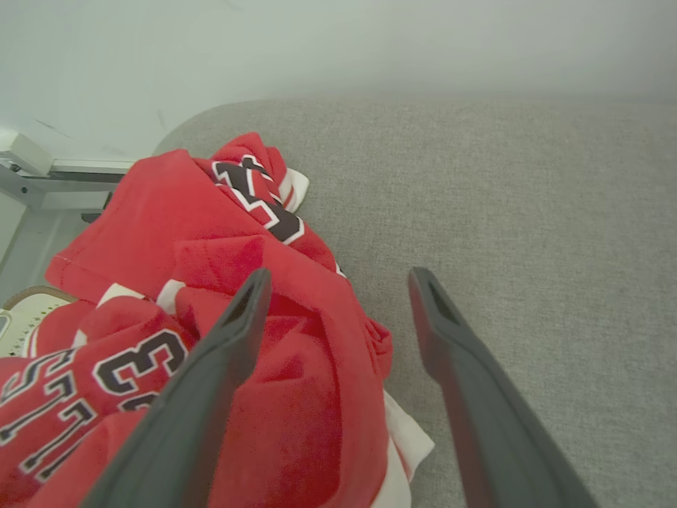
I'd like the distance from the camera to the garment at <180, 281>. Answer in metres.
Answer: 0.179 metres
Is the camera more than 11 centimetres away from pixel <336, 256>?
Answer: yep
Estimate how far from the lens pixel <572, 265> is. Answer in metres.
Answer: 0.195 metres
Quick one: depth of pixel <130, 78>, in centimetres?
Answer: 44.5 centimetres
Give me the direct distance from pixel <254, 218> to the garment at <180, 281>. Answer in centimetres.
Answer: 5.2 centimetres
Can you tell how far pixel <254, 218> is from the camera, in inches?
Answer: 7.4 inches
